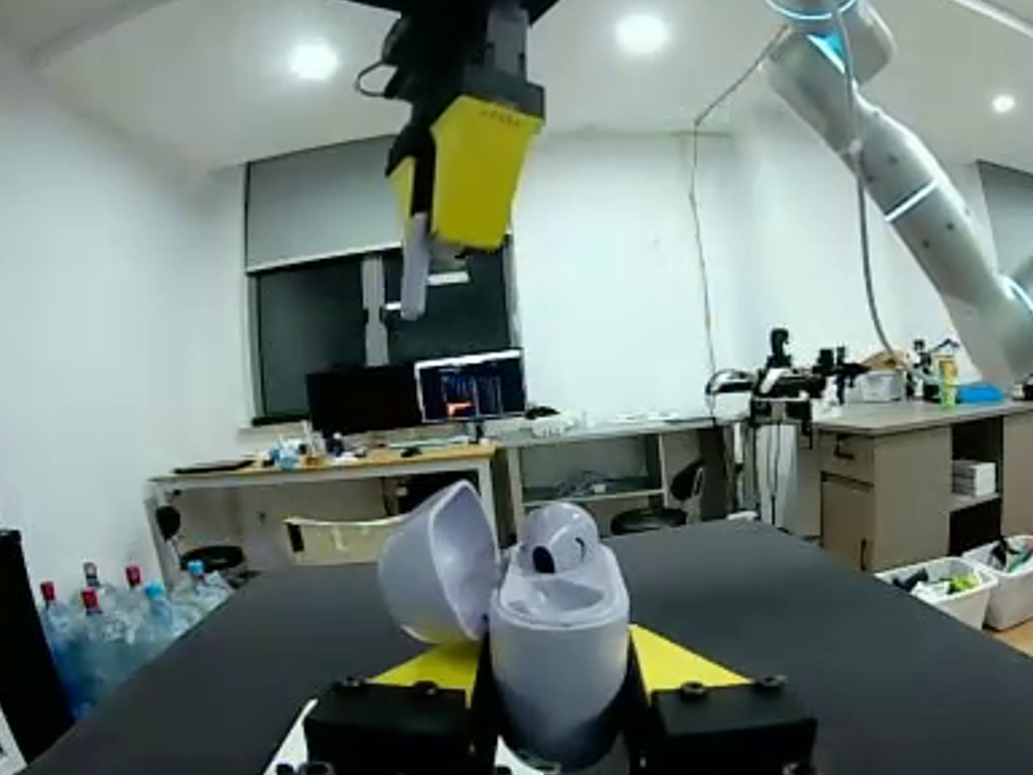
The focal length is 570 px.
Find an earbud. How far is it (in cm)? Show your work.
Location: (558, 542)
Edge pixels: (523, 538), (598, 538)
Size in pixels = 598 - 523 = 75 px
Actual size ≈ 1.5 cm
Depth = focal length · actual size / size in pixels = 570 · 1.5 / 75 = 11.4 cm
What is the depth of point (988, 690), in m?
0.242
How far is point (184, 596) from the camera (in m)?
1.470
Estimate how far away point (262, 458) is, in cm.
243.7
